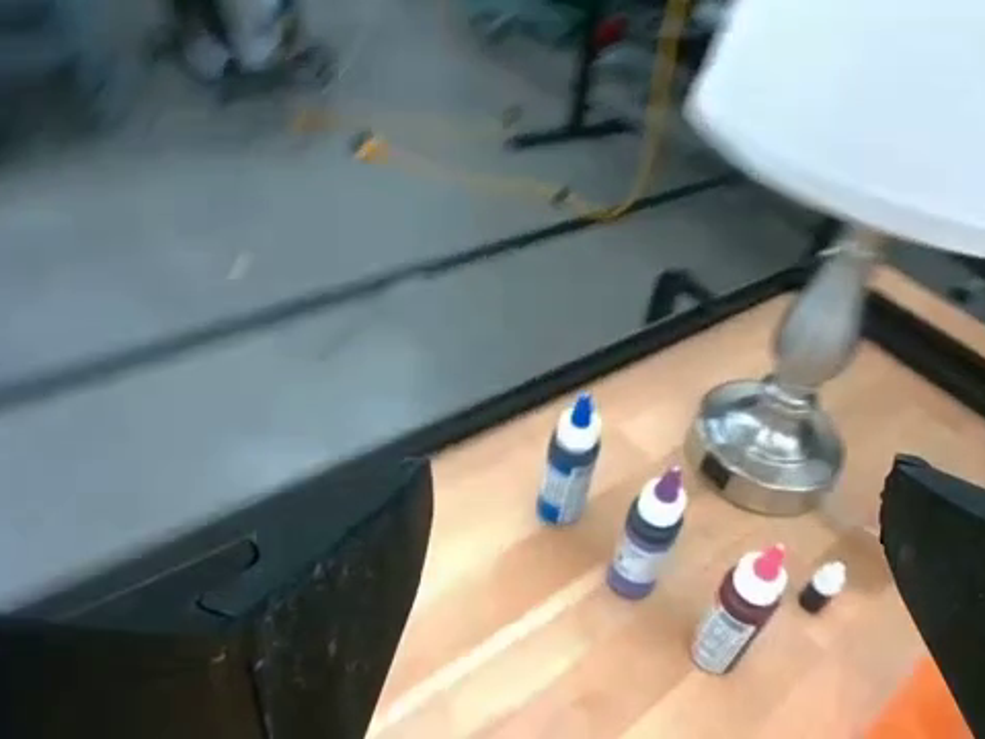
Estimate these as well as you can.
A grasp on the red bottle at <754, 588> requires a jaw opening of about 29 mm.
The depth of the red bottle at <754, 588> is 368 mm.
